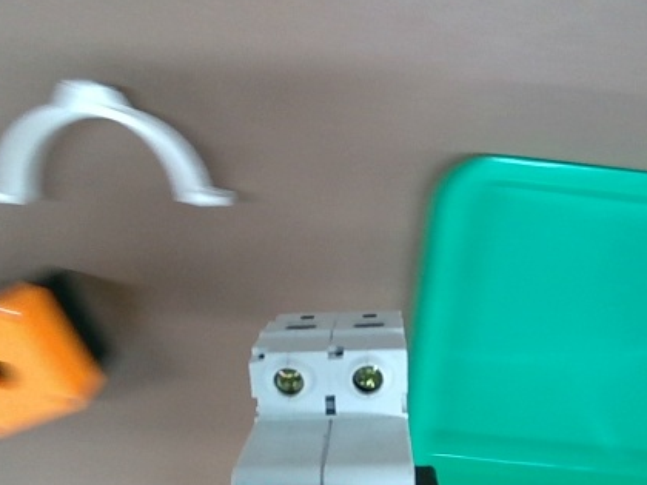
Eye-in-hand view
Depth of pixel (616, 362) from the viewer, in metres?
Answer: Depth: 0.410 metres.
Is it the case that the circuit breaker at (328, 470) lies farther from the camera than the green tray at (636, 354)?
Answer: nope
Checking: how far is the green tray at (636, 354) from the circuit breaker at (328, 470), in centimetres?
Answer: Just about 36.8 centimetres.
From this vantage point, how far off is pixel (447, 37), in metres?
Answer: Estimated at 0.354 metres.
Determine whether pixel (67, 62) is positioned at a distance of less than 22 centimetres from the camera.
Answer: nope
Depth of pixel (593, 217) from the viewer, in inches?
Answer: I'd estimate 14.9 inches.
